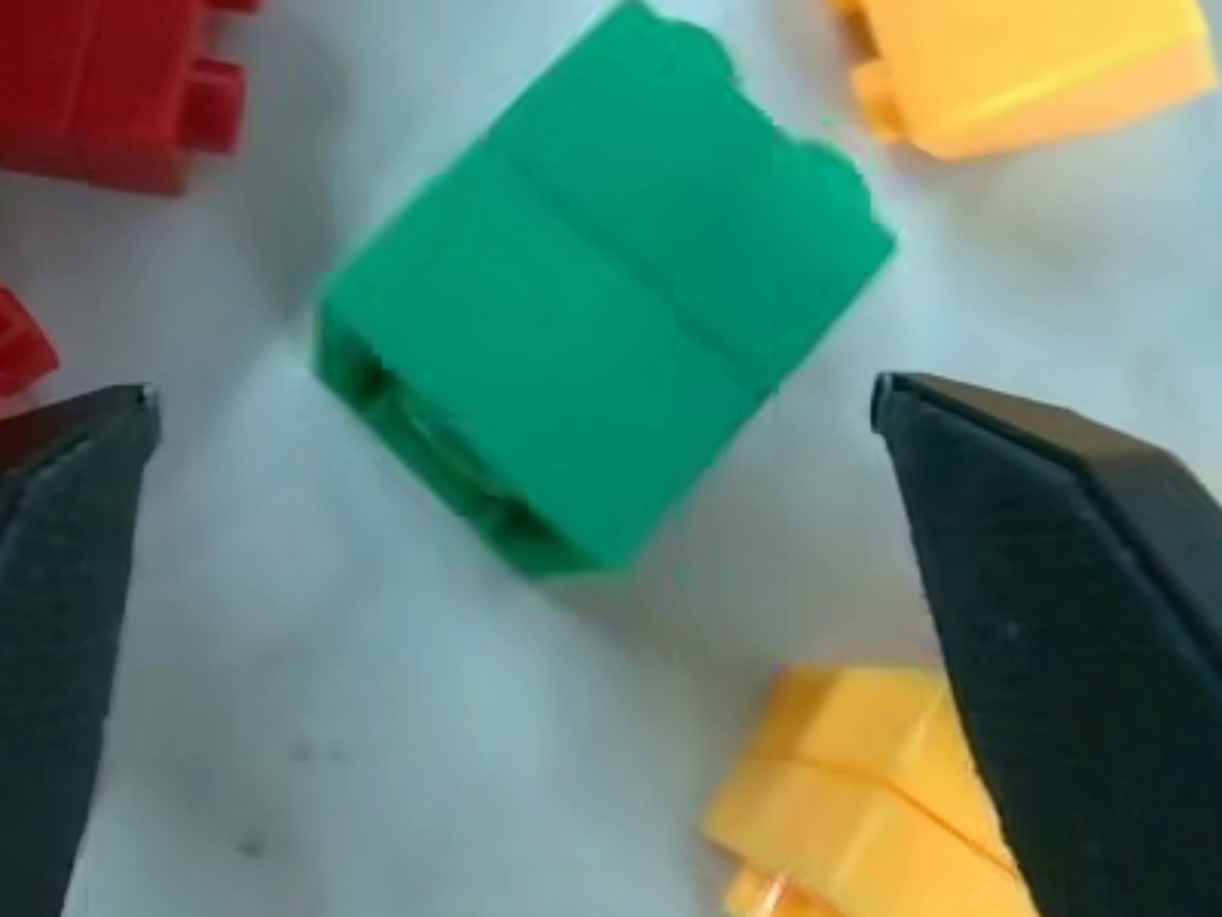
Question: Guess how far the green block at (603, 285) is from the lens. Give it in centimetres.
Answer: approximately 10.2 centimetres

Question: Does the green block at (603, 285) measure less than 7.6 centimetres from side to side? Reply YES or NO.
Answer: YES

